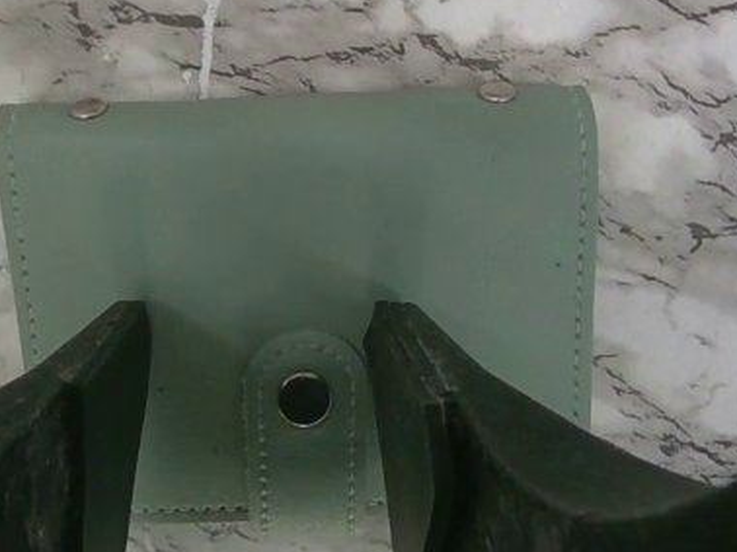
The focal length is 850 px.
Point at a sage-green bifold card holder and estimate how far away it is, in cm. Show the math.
Position in the image: (256, 213)
Edge pixels: (294, 96), (310, 527)
Span in pixels = sqrt((310 - 294)^2 + (527 - 96)^2) = 431 px
Real span: about 8.1 cm
Depth = focal length * real span / span in pixels = 850 * 8.1 / 431 = 16.0 cm
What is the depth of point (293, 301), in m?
0.153
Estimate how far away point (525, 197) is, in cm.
15.1
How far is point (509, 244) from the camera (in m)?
0.153
